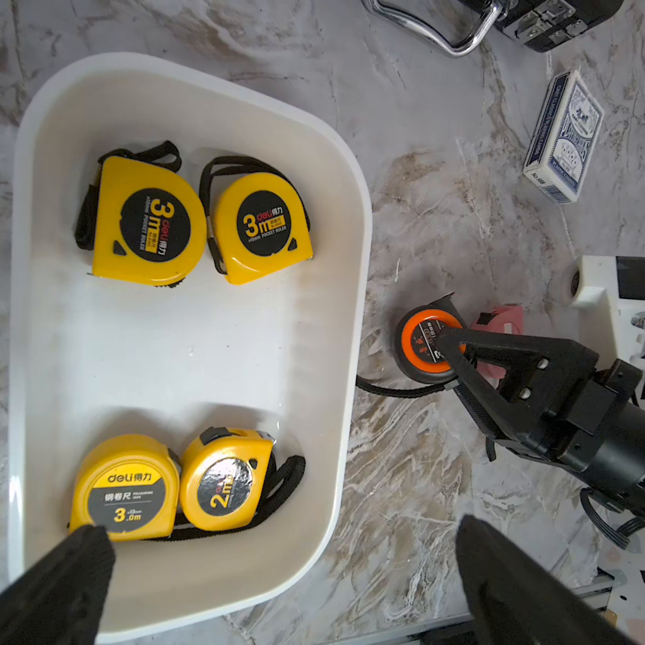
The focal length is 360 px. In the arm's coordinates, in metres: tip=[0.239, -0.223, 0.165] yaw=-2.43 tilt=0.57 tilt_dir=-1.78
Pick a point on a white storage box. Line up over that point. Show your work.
White storage box: at (163, 364)
Where the gripper would land: (177, 391)
Offset right in the picture ≈ -0.008 m
Offset up in the picture ≈ 0.017 m
Picture right, in the arm's axes = (cos(yaw), sin(yaw)) = (cos(-2.43), sin(-2.43)) = (-0.757, -0.653)
Picture up, in the arm's axes = (-sin(yaw), cos(yaw)) = (0.653, -0.757)
Move = offset right × picture right + offset up × picture up = -0.008 × (-0.757, -0.653) + 0.017 × (0.653, -0.757) = (0.017, -0.008) m
Target = tip + move = (0.239, -0.223) + (0.017, -0.008) = (0.256, -0.231) m
Distance to move = √(0.017² + (-0.008)²) = 0.019 m
Lined up before moving (within 0.02 m)? 0.019 < 0.02, so yes
